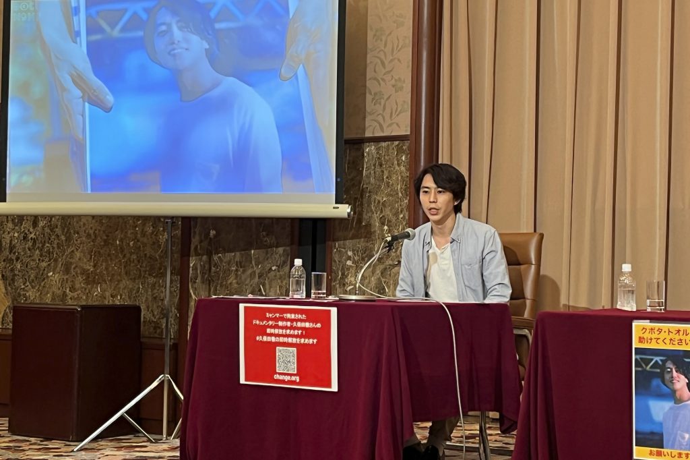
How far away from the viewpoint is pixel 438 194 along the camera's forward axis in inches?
262

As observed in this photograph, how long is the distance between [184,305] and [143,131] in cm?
106

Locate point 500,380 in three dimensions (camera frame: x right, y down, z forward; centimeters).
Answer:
(53, 51, 560)

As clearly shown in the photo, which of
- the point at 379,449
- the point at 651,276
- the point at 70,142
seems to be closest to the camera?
the point at 379,449

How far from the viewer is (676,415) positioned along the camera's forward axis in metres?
4.27

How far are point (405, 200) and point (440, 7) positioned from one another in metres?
1.05

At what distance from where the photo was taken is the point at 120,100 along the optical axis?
9.04 meters

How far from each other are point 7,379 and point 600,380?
5.97 m

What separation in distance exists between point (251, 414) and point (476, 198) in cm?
343

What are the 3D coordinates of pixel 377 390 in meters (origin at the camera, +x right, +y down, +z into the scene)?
(0.10, 0.48, 4.97)

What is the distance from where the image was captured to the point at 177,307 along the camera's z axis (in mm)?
9439

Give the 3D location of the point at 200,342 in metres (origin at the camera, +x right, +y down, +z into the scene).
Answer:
(-0.50, 0.39, 5.70)

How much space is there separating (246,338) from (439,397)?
687 millimetres

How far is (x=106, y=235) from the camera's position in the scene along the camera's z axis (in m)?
9.82

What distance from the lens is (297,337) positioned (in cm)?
526

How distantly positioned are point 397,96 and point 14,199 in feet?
7.46

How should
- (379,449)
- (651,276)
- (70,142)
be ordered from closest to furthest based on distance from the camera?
1. (379,449)
2. (651,276)
3. (70,142)

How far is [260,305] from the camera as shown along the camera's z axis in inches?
214

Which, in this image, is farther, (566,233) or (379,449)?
(566,233)

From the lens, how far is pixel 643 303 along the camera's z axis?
753cm

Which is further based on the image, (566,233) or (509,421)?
(566,233)

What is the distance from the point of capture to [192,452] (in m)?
5.65

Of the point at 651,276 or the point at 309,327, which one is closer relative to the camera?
the point at 309,327
